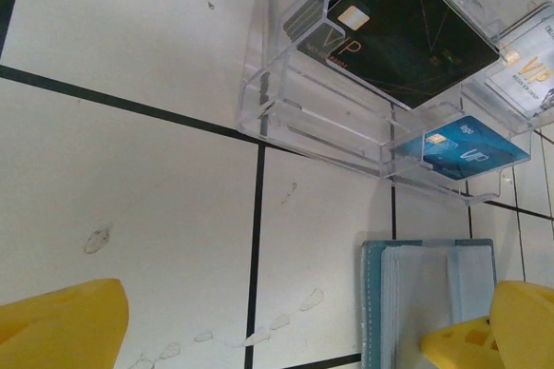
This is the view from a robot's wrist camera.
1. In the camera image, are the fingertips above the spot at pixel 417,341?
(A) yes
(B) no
A
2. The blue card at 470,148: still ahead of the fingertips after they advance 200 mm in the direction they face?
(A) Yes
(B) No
B
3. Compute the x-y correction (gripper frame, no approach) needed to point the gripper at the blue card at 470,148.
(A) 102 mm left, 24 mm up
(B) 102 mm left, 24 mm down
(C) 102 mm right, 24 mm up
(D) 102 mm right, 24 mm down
D
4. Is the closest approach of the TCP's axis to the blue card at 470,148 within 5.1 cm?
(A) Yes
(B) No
B
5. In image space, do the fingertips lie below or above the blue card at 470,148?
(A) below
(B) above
A
